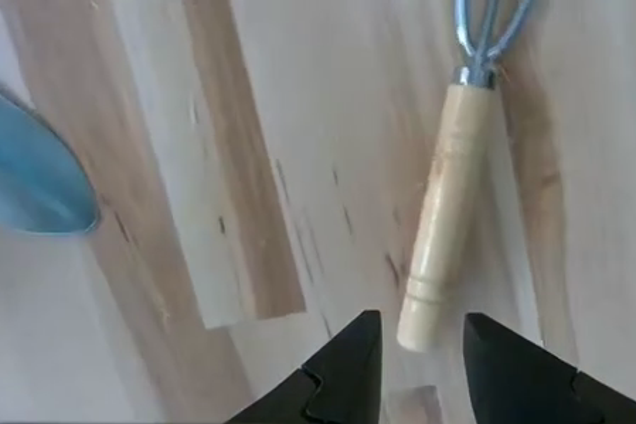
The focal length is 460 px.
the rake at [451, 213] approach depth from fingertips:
2.3 inches
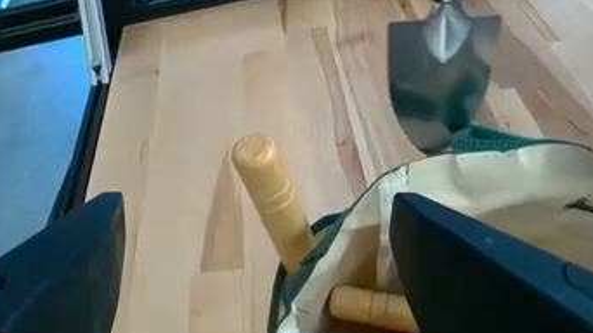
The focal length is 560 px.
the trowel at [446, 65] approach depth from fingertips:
5.4 inches
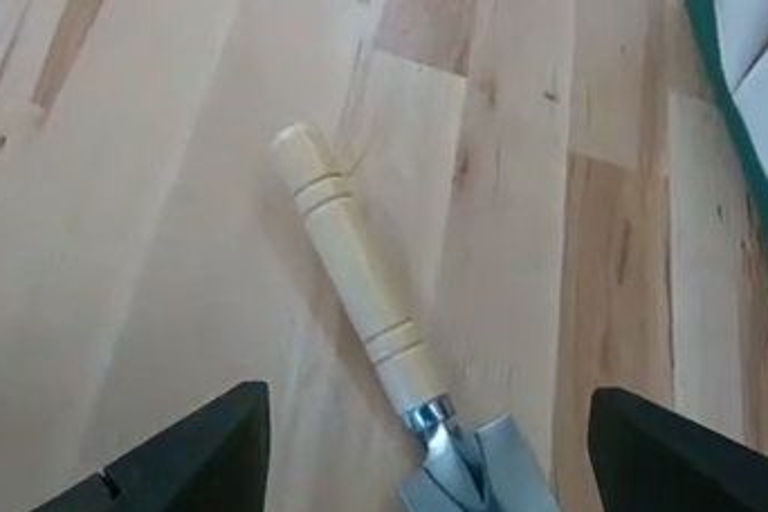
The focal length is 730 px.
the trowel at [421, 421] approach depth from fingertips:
3.5 inches
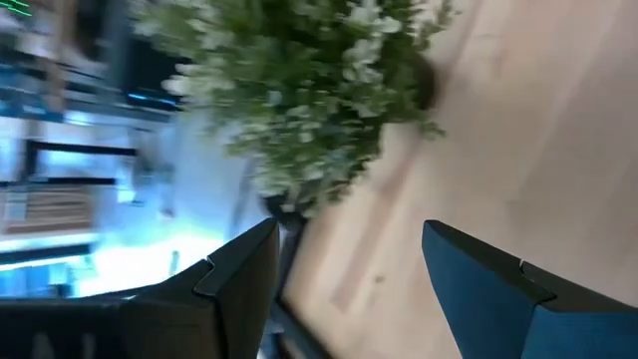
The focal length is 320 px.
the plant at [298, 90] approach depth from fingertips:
2.5 inches
